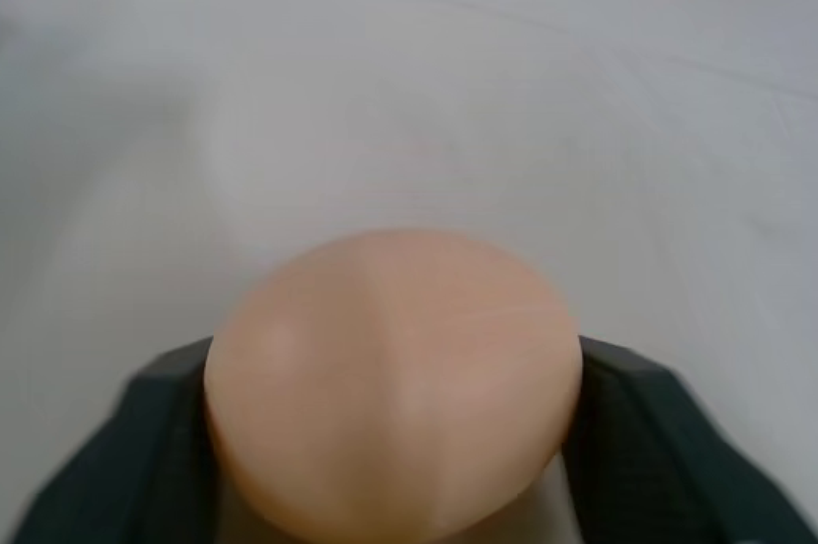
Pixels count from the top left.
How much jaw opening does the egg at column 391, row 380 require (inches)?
1.9 inches

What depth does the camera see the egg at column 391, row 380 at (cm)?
7.1 centimetres

